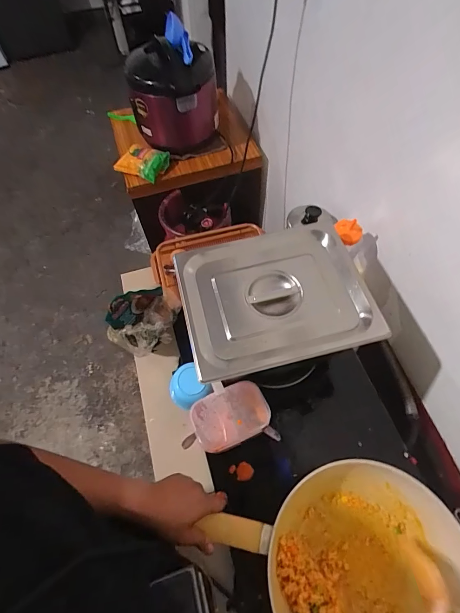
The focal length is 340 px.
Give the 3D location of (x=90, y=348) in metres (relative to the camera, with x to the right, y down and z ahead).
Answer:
(-0.616, 0.186, 1.481)

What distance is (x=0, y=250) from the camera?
1777 millimetres

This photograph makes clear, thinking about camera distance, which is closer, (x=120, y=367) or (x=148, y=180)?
(x=148, y=180)

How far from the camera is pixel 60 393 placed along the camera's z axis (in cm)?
140.8

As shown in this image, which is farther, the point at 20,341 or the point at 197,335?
the point at 20,341

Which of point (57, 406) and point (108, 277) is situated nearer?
point (57, 406)

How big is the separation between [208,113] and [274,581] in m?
1.246

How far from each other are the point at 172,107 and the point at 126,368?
3.299ft

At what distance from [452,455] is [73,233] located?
1.906 metres

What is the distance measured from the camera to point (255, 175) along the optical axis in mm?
1295

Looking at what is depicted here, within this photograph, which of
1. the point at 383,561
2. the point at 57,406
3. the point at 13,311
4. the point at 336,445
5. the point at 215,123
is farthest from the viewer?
the point at 13,311

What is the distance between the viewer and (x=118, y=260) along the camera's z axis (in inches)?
69.00

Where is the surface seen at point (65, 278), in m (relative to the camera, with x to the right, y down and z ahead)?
(-0.822, -0.138, 1.675)

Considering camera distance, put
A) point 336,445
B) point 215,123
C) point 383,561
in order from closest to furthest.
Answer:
point 383,561 → point 336,445 → point 215,123

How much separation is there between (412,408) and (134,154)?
3.823ft

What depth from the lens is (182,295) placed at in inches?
23.50

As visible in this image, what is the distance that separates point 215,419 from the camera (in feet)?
1.933

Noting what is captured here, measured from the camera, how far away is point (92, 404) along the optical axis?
4.548 feet

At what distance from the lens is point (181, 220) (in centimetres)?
121.7

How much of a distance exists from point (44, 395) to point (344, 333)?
1.321 metres

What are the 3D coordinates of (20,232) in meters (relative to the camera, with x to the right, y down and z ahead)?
(-1.170, -0.411, 1.870)

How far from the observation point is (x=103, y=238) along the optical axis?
1.837 meters

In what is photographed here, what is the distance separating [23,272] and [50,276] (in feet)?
0.619
